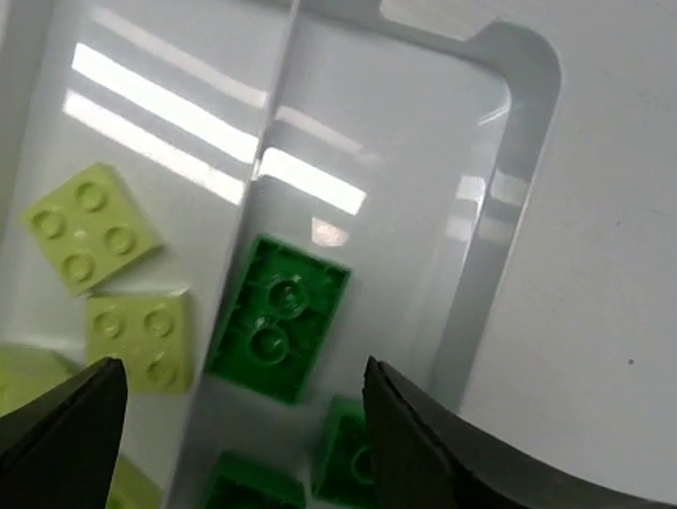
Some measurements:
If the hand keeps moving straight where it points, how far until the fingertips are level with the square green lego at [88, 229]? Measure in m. Roughly 0.058m.
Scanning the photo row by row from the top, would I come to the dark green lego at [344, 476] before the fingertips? Nope.
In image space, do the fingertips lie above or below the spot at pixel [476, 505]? Above.
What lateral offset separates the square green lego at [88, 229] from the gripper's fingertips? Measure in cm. Left: 5.0cm.
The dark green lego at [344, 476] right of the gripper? Yep.
